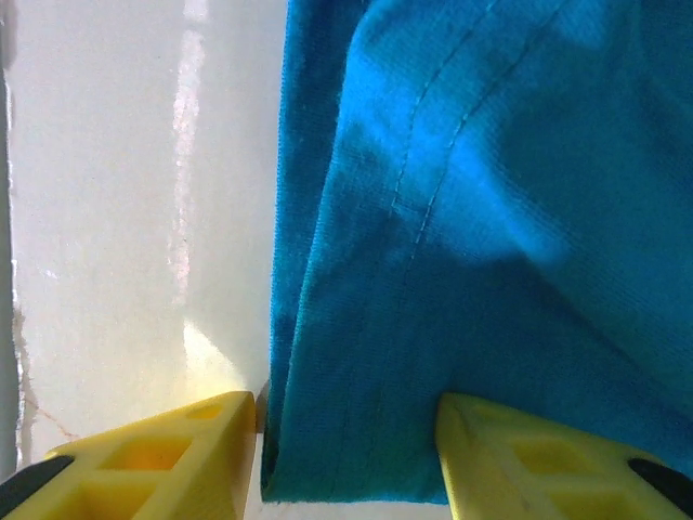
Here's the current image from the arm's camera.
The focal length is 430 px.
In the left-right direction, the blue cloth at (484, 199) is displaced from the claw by 0.9 inches right.
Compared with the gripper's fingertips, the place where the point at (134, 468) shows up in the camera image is lower.
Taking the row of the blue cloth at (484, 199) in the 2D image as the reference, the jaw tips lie below it.
